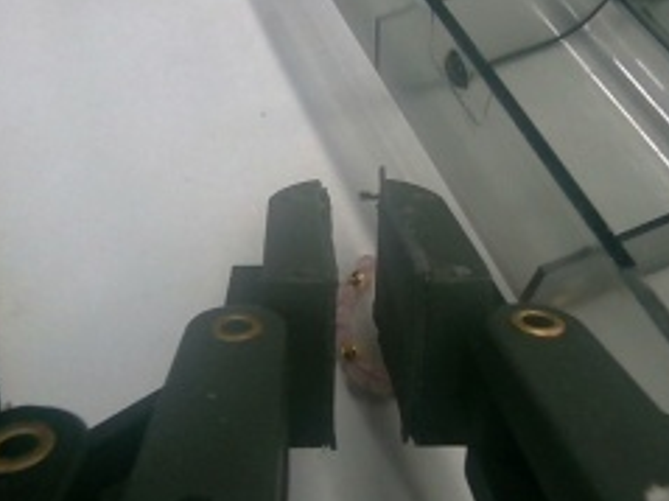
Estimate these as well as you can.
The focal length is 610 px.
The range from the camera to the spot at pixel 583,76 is 14.1 centimeters.
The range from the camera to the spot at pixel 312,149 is 13.6 centimeters.
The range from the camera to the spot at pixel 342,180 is 13.2 centimeters.
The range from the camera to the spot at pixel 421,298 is 7.6 centimeters.
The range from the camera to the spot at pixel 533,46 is 14.6 centimeters.
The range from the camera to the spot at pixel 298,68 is 14.7 centimeters.
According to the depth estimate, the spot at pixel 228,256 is 12.5 centimeters from the camera.
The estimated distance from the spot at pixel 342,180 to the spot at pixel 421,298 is 6.0 centimeters.
